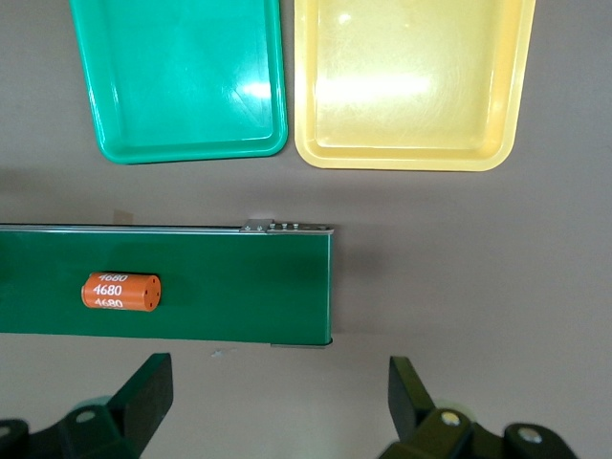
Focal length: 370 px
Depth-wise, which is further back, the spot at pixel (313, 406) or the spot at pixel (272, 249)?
spot at pixel (313, 406)
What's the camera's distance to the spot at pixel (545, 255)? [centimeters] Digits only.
50.0
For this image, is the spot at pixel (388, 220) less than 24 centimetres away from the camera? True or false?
False
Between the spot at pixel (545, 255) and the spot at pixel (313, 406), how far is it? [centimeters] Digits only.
41.3
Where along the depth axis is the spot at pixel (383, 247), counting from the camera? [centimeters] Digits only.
51.5
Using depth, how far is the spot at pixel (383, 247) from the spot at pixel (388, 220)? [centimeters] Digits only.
3.9
